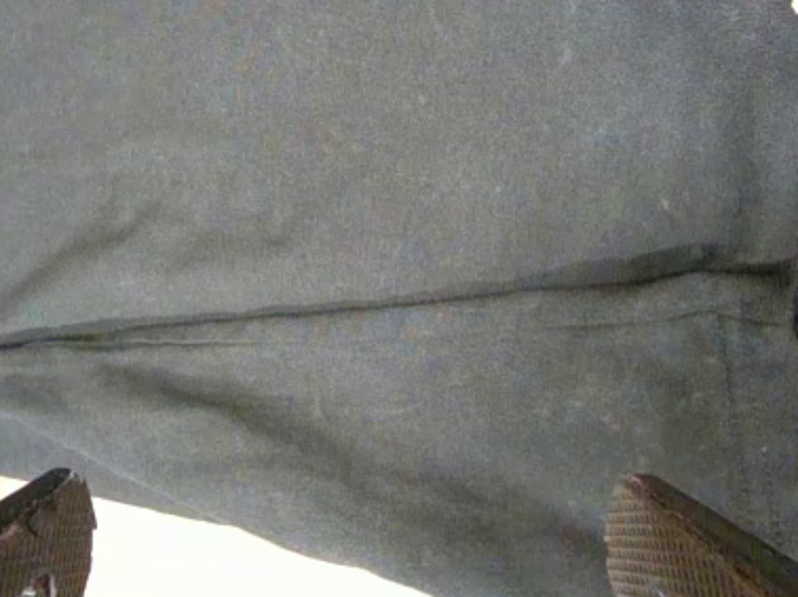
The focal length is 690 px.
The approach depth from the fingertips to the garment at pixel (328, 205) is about 14.9 cm.
